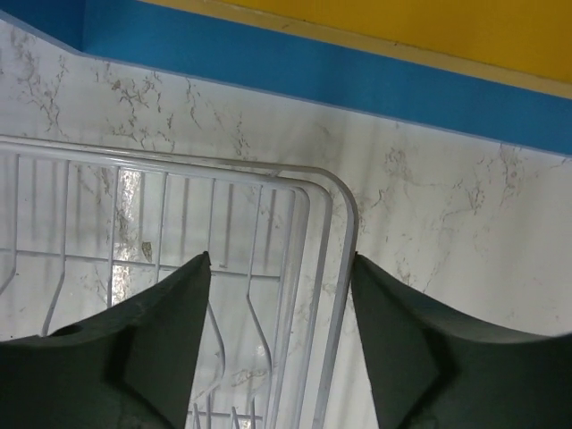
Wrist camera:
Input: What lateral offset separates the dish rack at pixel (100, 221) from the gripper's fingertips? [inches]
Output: 4.9 inches left, approximately.
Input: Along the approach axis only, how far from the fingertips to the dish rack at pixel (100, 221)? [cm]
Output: About 7.4 centimetres.
